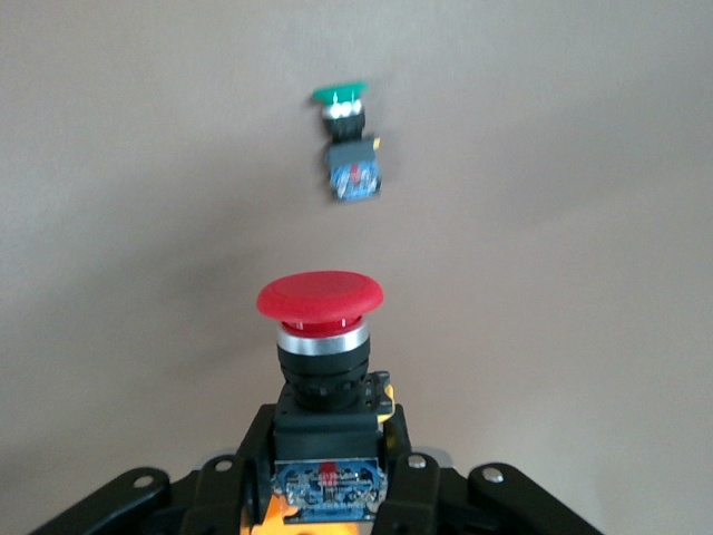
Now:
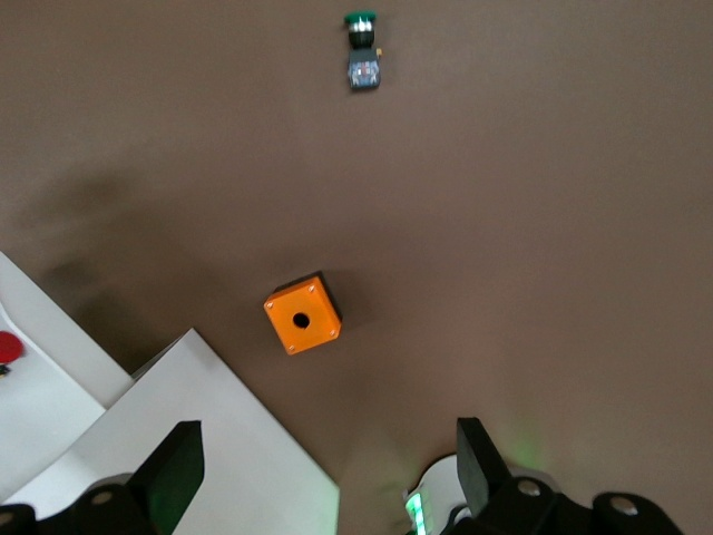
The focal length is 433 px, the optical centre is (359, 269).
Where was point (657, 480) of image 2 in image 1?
out of view
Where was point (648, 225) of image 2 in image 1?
out of view
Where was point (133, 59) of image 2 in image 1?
out of view
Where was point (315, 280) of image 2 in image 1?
hidden
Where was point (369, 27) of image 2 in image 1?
[357, 108]
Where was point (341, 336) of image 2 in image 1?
hidden
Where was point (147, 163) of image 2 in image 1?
[11, 344]
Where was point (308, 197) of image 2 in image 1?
hidden
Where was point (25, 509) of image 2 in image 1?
on the gripper
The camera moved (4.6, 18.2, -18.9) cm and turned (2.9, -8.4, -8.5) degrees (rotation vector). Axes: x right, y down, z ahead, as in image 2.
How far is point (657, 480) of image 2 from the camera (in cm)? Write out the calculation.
Match in image 1: out of view, so can't triangulate
Estimated depth ≈ 66.1 cm
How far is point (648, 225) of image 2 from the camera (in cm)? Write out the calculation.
Match in image 1: out of view, so can't triangulate
Estimated depth ≈ 54.9 cm
